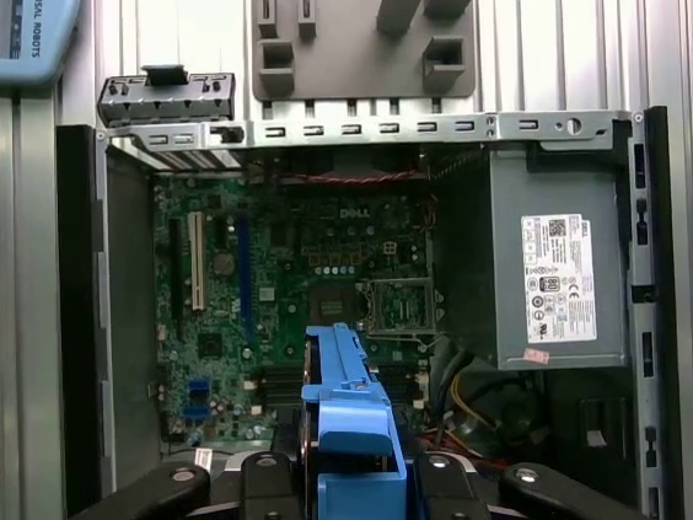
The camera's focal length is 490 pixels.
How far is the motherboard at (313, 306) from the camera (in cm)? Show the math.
Real size ≈ 24.9 cm
Opposite edges: (157, 311), (441, 303)
Size in pixels = √((441 − 157)² + (311 − 303)²) = 284 px
Distance = focal length × real size ÷ size in pixels = 490 × 24.9 ÷ 284 = 43.0 cm
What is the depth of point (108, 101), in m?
0.32
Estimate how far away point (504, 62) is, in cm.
45.9
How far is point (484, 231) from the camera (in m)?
0.31
